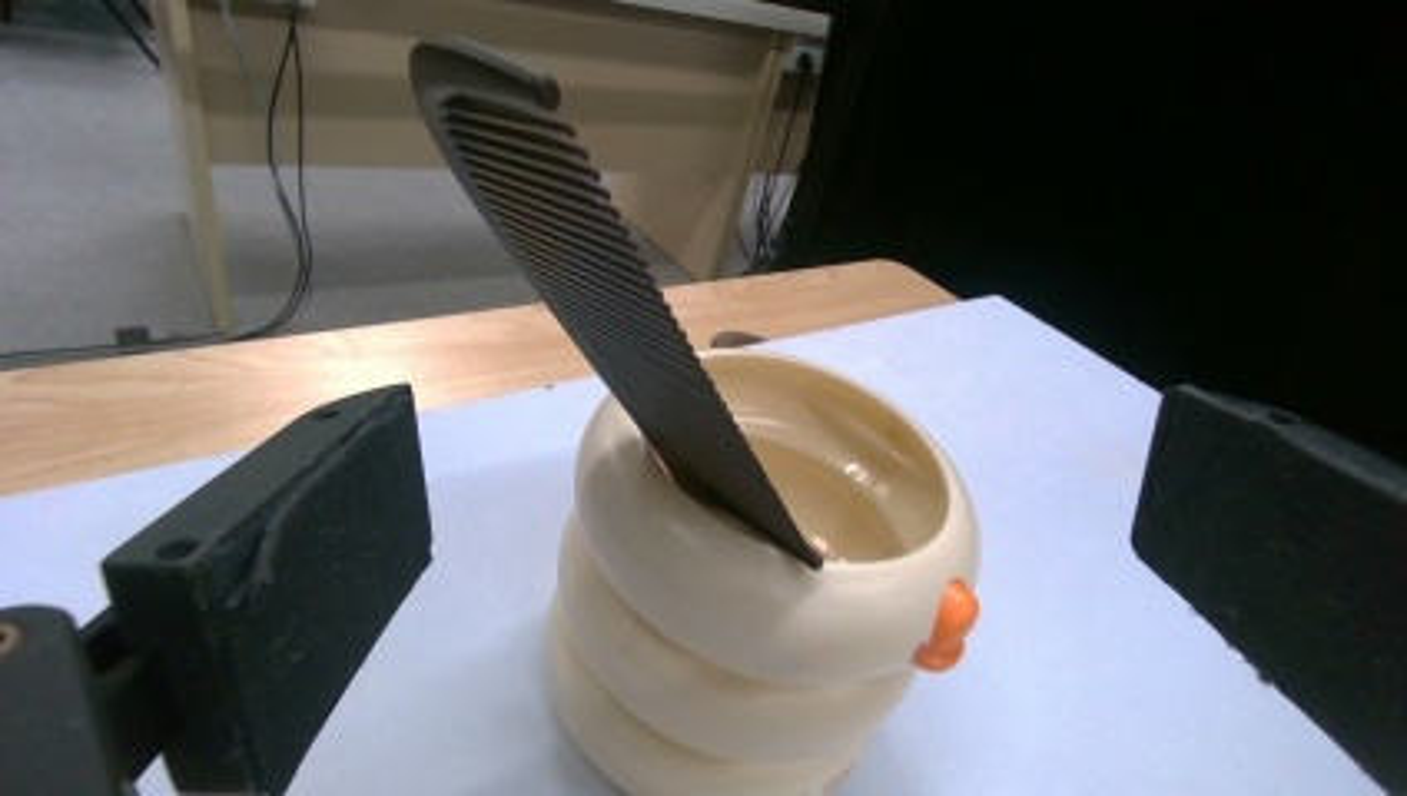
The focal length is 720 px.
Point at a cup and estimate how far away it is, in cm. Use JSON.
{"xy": [764, 648], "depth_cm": 14.8}
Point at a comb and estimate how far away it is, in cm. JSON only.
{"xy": [582, 280], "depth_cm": 10.7}
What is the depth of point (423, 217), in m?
1.931
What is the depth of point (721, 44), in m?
1.575
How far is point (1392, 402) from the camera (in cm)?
88.9
